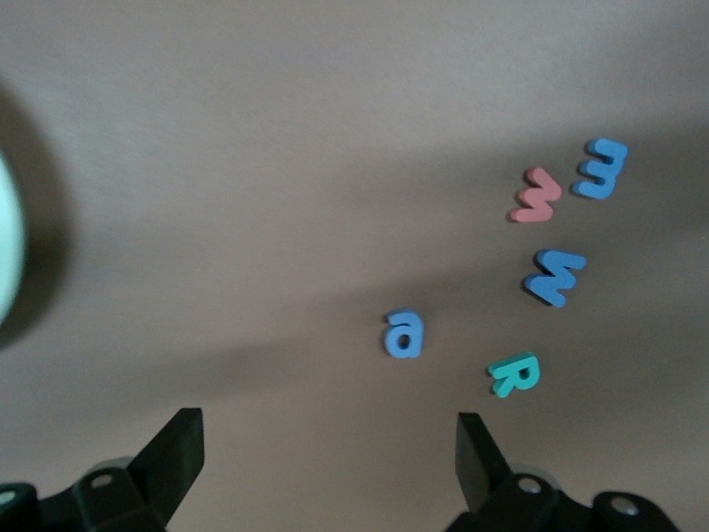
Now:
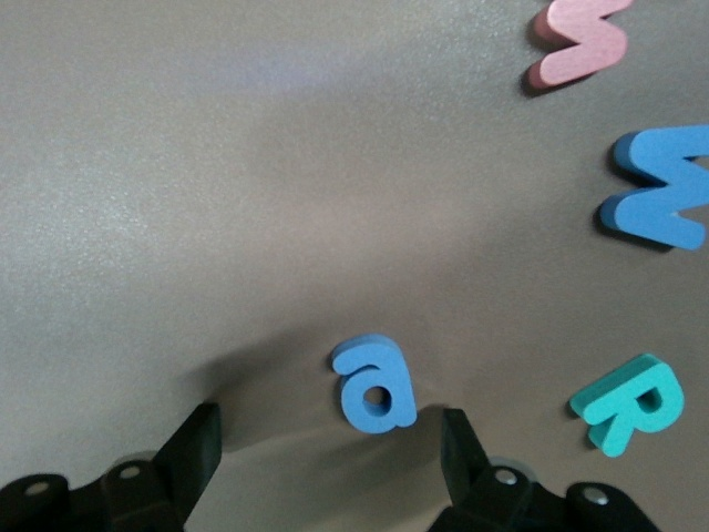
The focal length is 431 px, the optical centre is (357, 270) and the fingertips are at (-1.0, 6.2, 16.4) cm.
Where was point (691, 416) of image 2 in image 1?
[541, 387]
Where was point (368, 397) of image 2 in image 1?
[400, 338]
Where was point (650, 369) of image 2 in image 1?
[528, 358]
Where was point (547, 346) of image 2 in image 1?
[485, 336]
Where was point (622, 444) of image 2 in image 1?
[506, 392]
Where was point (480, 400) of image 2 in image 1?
[448, 355]
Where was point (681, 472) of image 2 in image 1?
[530, 414]
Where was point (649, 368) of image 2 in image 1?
[528, 358]
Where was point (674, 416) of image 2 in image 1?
[533, 383]
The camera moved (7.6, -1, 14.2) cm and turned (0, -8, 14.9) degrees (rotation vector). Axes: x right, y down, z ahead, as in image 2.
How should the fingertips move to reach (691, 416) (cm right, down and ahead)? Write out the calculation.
In image 1: (541, 387)
Lens distortion: small
Without the rotation = (541, 387) rotated by (0, 8, -14.9) degrees = (643, 333)
Parallax in y = 333 - 416 = -83 px
Pixels from centre = 333 - 270 = 63 px
Depth = (focal length * move down - pixels from centre * move ahead) / parallax = (431 * (-1) - 63 * 14.2) / (-83) = (-431 - 894.6) / (-83) = -1325.6 / (-83) = 16.0 cm
Right of the camera = (x - centre x) * depth / focal length = (691 - 357) * 16.0 / 431 = 12.4 cm
Down from the camera = (y - centre y) * depth / focal length = (416 - 270) * 16.0 / 431 = 5.4 cm
From the fingertips = (right, down, depth) - fingertips = (12.4, 5.4, 16.0) - (-1.0, 6.2, 16.4) = (13.4, -0.8, -0.4) cm
If I closed now, would that point be between the fingertips? no
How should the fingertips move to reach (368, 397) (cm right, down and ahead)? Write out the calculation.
In image 1: (400, 338)
Lens distortion: small
Without the rotation = (400, 338) rotated by (0, 8, -14.9) degrees = (478, 318)
Parallax in x = 478 - 368 = 110 px
Pixels from centre = 478 - 357 = 121 px
Depth = (focal length * move right - pixels from centre * move ahead) / parallax = (431 * 7.6 - 121 * 14.2) / 110 = (3275.6 - 1718.2) / 110 = 1557.4 / 110 = 14.2 cm
Right of the camera = (x - centre x) * depth / focal length = (368 - 357) * 14.2 / 431 = 0.4 cm
Down from the camera = (y - centre y) * depth / focal length = (397 - 270) * 14.2 / 431 = 4.2 cm
From the fingertips = (right, down, depth) - fingertips = (0.4, 4.2, 14.2) - (-1.0, 6.2, 16.4) = (1.4, -2.0, -2.2) cm
If I closed now, would that point be between the fingertips? no
